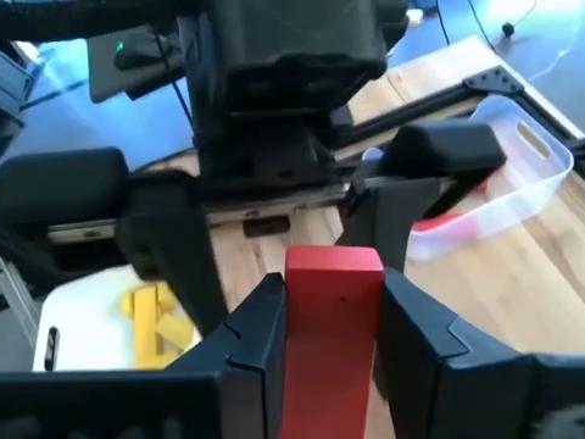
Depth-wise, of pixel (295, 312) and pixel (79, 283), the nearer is pixel (295, 312).
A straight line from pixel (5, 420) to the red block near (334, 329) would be 0.07 m long.
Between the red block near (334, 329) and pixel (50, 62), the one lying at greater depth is pixel (50, 62).
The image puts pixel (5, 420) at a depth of 0.04 m.
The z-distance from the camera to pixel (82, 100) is 2.55 m.
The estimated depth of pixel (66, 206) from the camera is 0.12 m.
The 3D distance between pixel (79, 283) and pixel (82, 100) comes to 2.49 m.
